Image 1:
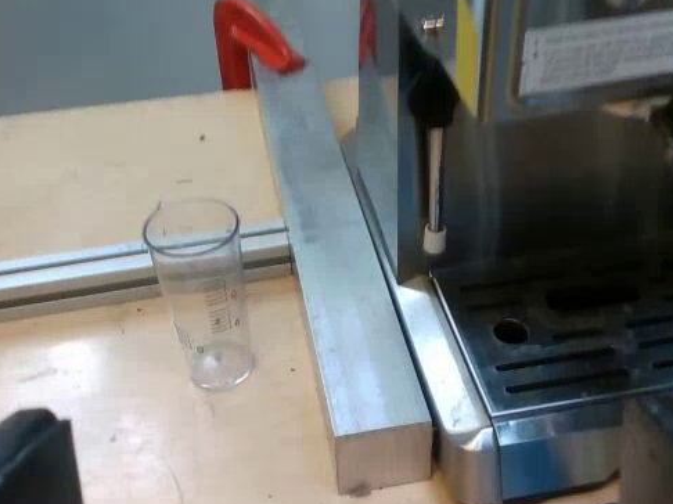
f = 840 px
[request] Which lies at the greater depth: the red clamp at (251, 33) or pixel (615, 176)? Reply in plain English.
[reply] Seen from the camera, of the red clamp at (251, 33) and pixel (615, 176) the further one is the red clamp at (251, 33).
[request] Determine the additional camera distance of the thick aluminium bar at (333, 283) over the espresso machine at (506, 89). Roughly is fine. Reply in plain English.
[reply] The camera's distance to the thick aluminium bar at (333, 283) is greater than its distance to the espresso machine at (506, 89) by 199 millimetres.
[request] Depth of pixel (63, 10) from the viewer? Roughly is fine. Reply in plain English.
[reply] In this image, the depth of pixel (63, 10) is roughly 949 millimetres.
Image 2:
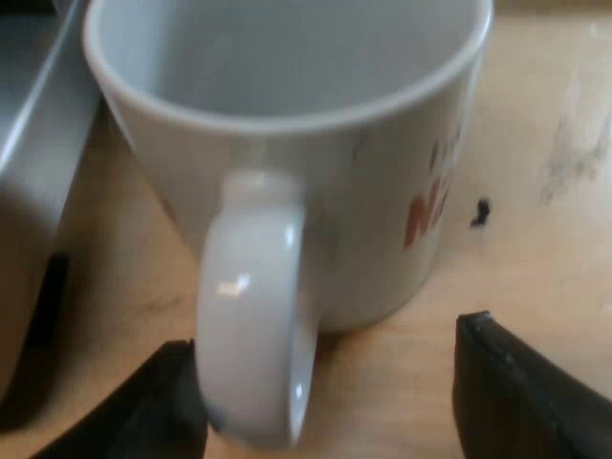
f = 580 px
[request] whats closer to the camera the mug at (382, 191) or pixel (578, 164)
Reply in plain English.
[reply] Comparing the mug at (382, 191) and pixel (578, 164), the smaller distance from the camera belongs to the mug at (382, 191).
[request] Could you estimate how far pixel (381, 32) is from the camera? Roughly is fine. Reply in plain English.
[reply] Looking through the camera, pixel (381, 32) is about 156 millimetres away.
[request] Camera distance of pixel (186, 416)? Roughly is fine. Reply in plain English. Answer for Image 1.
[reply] From the lens, pixel (186, 416) is about 492 millimetres away.
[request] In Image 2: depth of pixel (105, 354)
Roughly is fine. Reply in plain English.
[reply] Measured from the camera, pixel (105, 354) is 175 millimetres away.
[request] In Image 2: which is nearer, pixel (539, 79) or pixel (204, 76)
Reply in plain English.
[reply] From the camera's viewpoint, the closer of pixel (539, 79) and pixel (204, 76) is pixel (204, 76).
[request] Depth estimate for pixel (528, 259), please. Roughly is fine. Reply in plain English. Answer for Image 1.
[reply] The depth of pixel (528, 259) is 499 millimetres.
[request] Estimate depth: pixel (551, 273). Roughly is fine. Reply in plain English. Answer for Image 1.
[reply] The image puts pixel (551, 273) at a depth of 489 millimetres.
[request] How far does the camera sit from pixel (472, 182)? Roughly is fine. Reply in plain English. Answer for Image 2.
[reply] Relative to the camera, pixel (472, 182) sits at a depth of 207 millimetres.
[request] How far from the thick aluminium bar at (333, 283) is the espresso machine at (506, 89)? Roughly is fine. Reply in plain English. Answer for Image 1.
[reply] The 3D distance between the espresso machine at (506, 89) and the thick aluminium bar at (333, 283) comes to 222 millimetres.
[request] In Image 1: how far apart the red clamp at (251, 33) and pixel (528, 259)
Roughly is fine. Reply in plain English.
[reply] Taking depth into account, the red clamp at (251, 33) and pixel (528, 259) are 337 millimetres apart.
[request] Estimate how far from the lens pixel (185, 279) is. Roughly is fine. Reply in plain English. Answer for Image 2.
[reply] From the lens, pixel (185, 279) is about 189 millimetres away.
